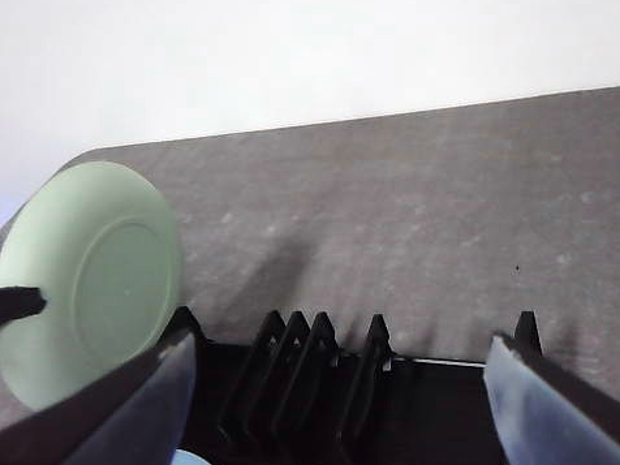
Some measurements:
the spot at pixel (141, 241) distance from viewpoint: 46.1 cm
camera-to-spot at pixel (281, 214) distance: 72.0 cm
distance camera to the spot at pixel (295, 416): 43.0 cm
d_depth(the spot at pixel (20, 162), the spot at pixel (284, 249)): 48.2 cm
